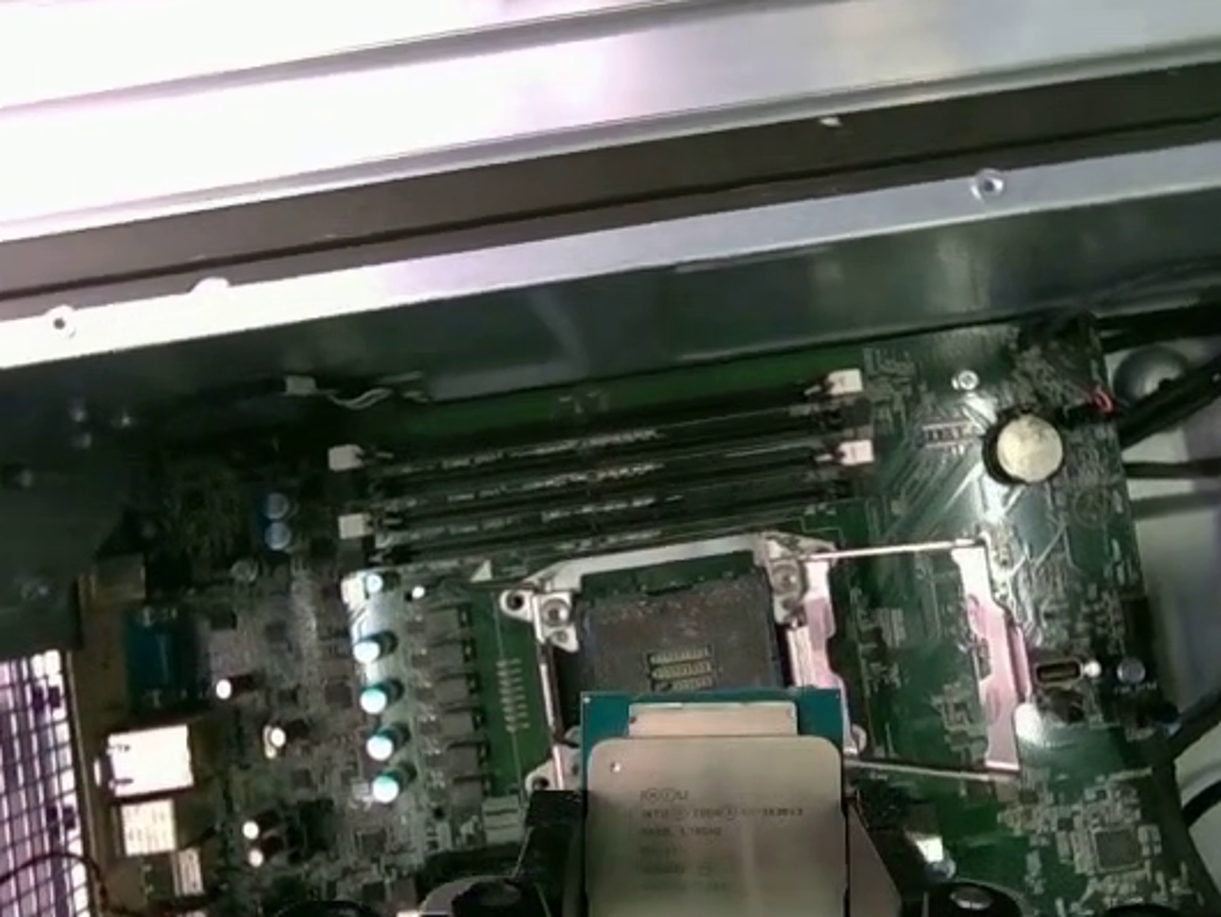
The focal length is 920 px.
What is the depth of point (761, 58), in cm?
30.7
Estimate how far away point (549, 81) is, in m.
0.308
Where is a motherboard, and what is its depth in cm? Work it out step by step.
Position in the image: (397, 584)
Edges: (131, 719), (1144, 616)
Size in the image = √((1144 - 131)² + (719 - 616)²) = 1018 px
Actual size ≈ 30.0 cm
Distance from the camera = focal length · actual size / size in the image = 920 · 30.0 / 1018 = 27.1 cm
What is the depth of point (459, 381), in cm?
27.0
